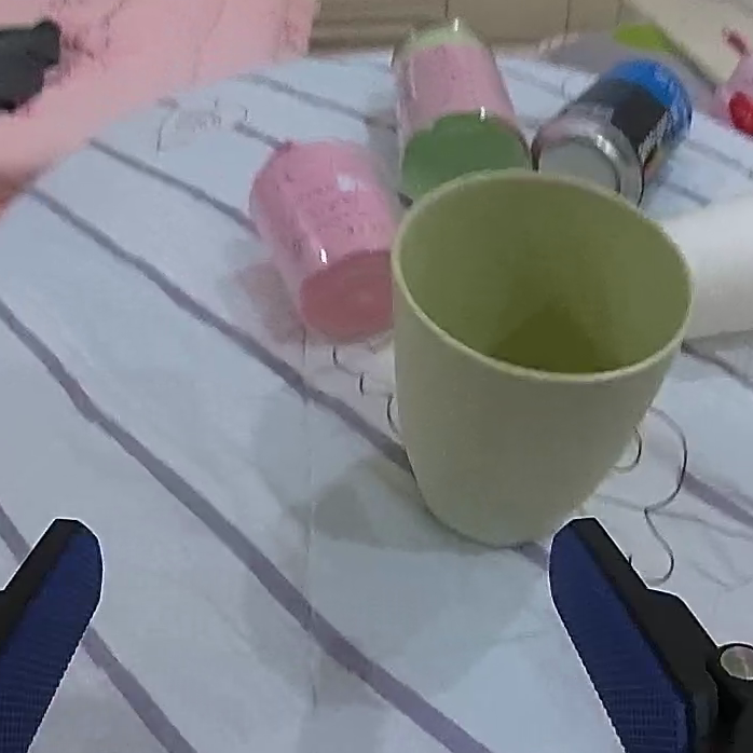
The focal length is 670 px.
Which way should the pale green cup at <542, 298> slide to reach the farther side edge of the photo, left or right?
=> Left.
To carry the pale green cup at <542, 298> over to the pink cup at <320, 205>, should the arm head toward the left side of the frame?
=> Yes.
